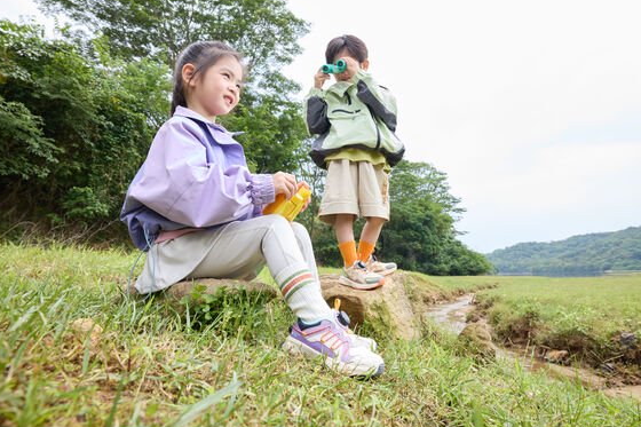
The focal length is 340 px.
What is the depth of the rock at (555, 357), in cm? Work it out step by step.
Edge pixels: (544, 356), (567, 356)
Physical size: about 24.9 cm
Apparent size = 567 - 544 = 23 px
Depth = focal length * physical size / apparent size = 340 * 24.9 / 23 = 368.1 cm
